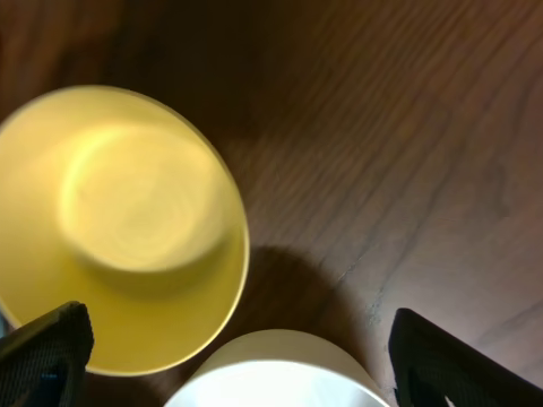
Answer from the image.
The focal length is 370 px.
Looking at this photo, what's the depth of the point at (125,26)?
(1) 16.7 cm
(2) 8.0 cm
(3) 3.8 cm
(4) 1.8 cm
(1) 16.7 cm
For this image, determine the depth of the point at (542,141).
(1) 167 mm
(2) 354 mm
(1) 167 mm
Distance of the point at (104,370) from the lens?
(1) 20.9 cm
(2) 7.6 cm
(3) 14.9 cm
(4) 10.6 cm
(3) 14.9 cm
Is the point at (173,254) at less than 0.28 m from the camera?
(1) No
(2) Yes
(2) Yes
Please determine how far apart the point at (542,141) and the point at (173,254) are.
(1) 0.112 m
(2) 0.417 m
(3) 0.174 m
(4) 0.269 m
(3) 0.174 m
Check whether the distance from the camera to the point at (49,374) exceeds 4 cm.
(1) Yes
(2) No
(1) Yes
